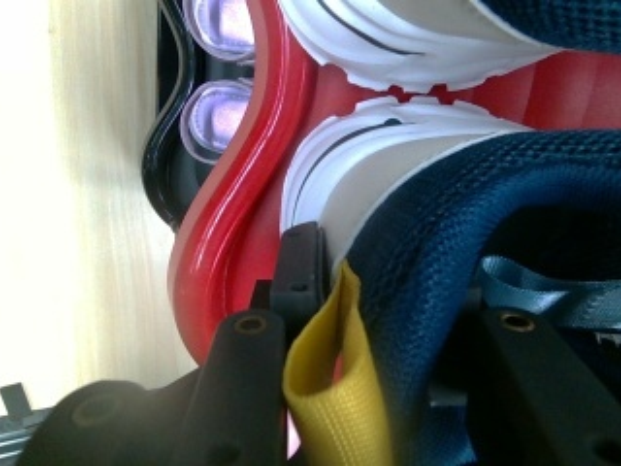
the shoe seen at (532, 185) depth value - 7.8 cm
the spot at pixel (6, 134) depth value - 37.9 cm
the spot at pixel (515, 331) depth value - 6.8 cm
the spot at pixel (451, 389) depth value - 7.5 cm
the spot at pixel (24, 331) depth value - 44.1 cm
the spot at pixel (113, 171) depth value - 42.1 cm
